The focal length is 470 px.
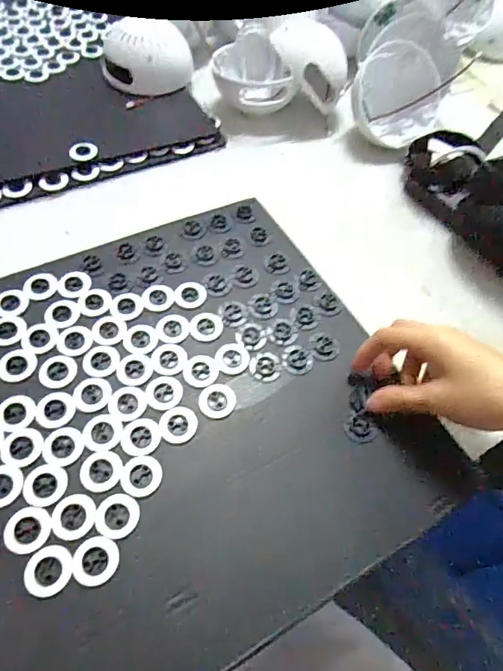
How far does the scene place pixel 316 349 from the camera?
0.413 meters

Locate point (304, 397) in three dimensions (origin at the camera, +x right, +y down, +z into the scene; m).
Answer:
(0.044, 0.052, 0.391)

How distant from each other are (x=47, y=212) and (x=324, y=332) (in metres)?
0.306

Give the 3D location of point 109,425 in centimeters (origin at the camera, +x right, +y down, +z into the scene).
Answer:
(-10.9, 6.9, 36.2)

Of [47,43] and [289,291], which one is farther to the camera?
[47,43]

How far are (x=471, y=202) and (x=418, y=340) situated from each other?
0.230 meters

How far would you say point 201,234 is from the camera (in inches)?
18.71

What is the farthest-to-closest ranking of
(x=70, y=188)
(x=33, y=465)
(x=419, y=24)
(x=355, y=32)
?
(x=355, y=32)
(x=419, y=24)
(x=70, y=188)
(x=33, y=465)

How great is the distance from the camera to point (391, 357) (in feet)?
1.312

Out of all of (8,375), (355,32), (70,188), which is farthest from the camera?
(355,32)

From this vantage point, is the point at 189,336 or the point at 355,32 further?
the point at 355,32

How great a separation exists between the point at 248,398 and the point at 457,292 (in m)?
0.245

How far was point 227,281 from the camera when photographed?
1.463ft

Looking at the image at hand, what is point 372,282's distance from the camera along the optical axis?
0.483 metres

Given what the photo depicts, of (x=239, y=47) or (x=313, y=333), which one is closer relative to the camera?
(x=313, y=333)

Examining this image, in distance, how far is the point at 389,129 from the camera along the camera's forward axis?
23.39 inches

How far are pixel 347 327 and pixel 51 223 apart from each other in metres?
0.311

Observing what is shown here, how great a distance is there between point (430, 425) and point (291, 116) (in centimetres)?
43.1

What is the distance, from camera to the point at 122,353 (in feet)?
1.297

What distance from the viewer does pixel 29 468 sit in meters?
0.341

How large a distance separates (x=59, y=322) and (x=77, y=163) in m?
0.205

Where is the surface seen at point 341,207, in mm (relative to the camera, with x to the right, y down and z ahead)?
(102, -145, 534)

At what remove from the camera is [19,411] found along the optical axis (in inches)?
14.25
